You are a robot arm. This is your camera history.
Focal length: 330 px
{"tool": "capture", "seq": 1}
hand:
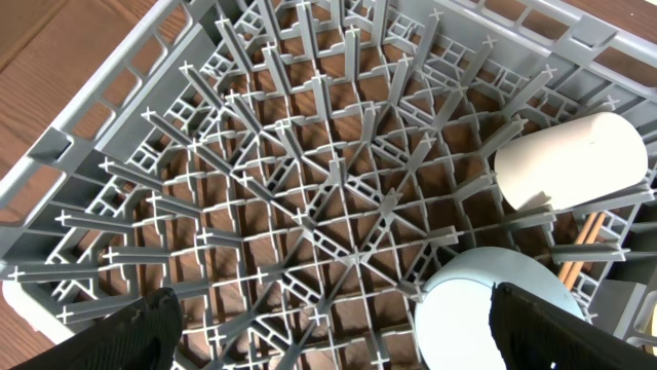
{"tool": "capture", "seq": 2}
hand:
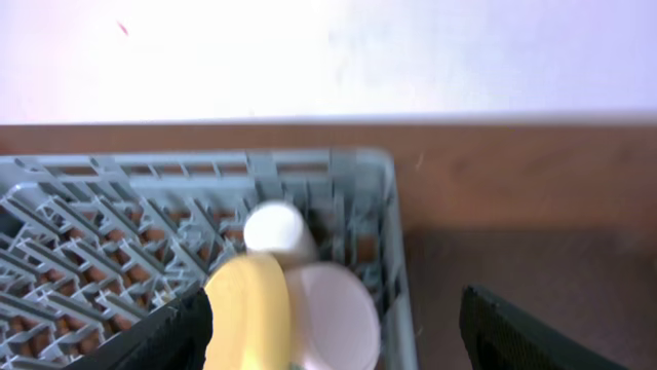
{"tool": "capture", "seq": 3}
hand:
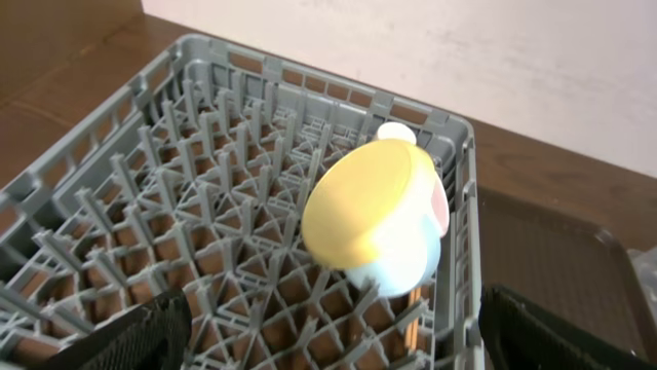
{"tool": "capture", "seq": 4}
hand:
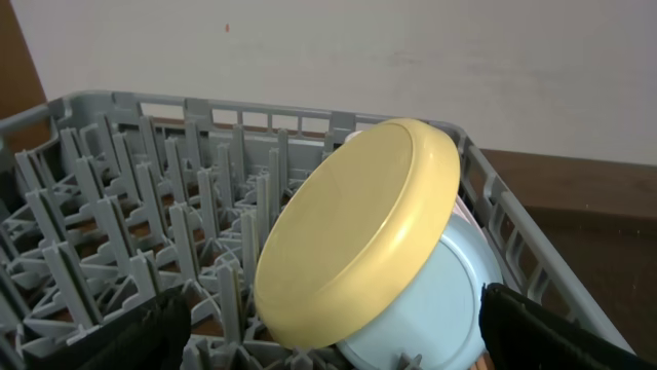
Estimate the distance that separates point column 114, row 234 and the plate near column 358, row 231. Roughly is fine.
20 centimeters
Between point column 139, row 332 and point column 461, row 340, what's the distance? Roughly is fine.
15 centimeters
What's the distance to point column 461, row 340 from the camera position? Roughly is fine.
17 centimeters
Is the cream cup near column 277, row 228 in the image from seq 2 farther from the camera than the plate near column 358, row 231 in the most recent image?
Yep
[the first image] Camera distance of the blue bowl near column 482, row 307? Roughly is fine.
9 centimeters
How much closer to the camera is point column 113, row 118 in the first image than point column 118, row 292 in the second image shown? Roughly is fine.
7 centimeters
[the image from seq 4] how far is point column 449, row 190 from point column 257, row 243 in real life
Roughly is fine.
16 centimeters
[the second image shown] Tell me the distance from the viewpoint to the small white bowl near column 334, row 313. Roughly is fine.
28 centimeters
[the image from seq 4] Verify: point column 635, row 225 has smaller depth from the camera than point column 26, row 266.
Nope
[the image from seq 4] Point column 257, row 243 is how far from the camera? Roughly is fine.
27 centimeters
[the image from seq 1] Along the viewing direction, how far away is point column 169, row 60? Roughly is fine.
34 centimeters
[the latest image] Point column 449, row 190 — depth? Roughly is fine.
17 centimeters
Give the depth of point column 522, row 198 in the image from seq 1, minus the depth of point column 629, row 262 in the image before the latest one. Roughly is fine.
-24 centimeters
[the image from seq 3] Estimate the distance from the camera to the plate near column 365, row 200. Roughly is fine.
37 centimeters
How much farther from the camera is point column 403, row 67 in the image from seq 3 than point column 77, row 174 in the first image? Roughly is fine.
35 centimeters
